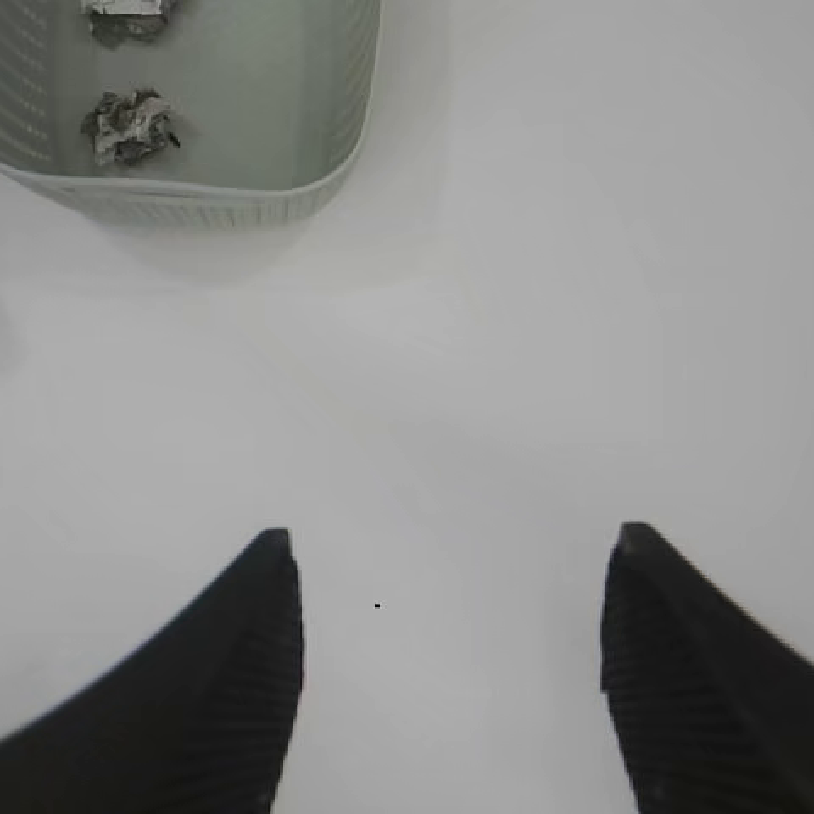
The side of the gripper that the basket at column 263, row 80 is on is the left.
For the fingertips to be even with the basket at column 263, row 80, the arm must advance 32.6 centimetres.
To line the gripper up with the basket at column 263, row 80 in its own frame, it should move 8.3 centimetres to the left and 3.5 centimetres up.
